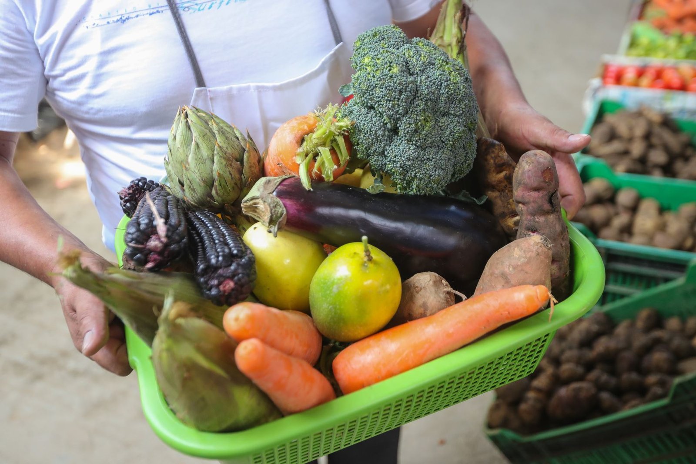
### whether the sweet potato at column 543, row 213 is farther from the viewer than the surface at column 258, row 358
Yes.

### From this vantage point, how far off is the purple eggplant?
It's about 65.8 centimeters away.

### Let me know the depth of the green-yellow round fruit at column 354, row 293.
The depth is 59.8 centimeters.

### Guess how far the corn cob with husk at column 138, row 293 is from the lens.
Roughly 56.1 centimeters from the viewpoint.

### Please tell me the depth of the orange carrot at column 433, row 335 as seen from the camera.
Somewhere near 59.9 centimeters.

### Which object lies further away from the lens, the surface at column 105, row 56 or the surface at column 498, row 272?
I'd go with the surface at column 105, row 56.

